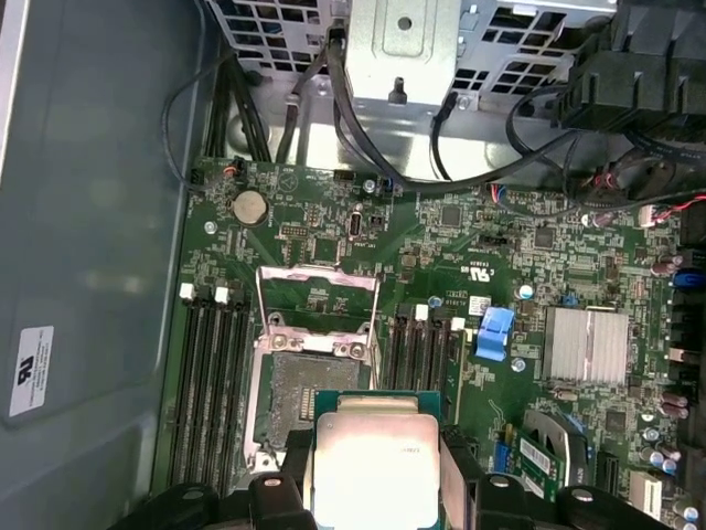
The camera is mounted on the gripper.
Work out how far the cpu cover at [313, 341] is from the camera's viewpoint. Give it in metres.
Approximately 0.258 m.

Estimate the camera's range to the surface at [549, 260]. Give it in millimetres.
Approximately 266 mm.

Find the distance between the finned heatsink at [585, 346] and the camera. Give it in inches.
Approximately 9.9 in.

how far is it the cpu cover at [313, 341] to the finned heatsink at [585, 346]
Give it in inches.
Approximately 6.2 in.

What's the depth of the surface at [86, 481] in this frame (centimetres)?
Approximately 19.8 cm.

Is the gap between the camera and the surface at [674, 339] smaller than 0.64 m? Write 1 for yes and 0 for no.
1

